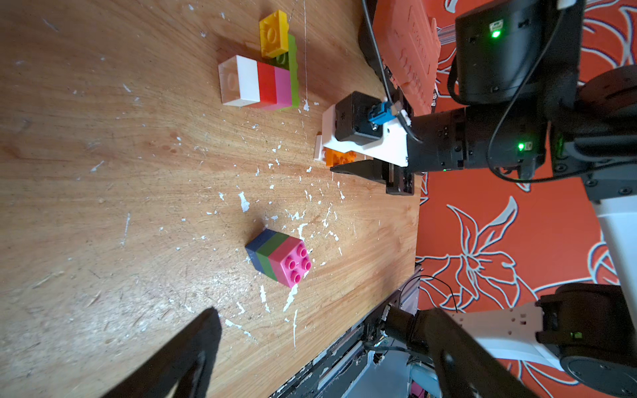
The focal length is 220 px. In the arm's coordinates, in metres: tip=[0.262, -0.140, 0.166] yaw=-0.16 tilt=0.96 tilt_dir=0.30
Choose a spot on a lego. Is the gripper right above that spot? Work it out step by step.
Lego: at (273, 25)
Spot straight below the gripper: (182, 245)
Gap right in the image ≈ 0.080 m
Gap up in the image ≈ 0.189 m
Image right, in the arm's axes = (cos(yaw), sin(yaw)) = (cos(-0.16), sin(-0.16)) = (0.987, -0.159)
Image up, in the arm's axes = (-sin(yaw), cos(yaw)) = (0.159, 0.987)
Move = gap right × image right + gap up × image up = 0.080 × (0.987, -0.159) + 0.189 × (0.159, 0.987) = (0.109, 0.174) m
Goal = tip + move = (0.262, -0.140) + (0.109, 0.174) = (0.371, 0.034) m
Length of the move = √(0.109² + 0.174²) = 0.205 m
Lined up (within 0.02 m)? 0.205 ≥ 0.02, so no
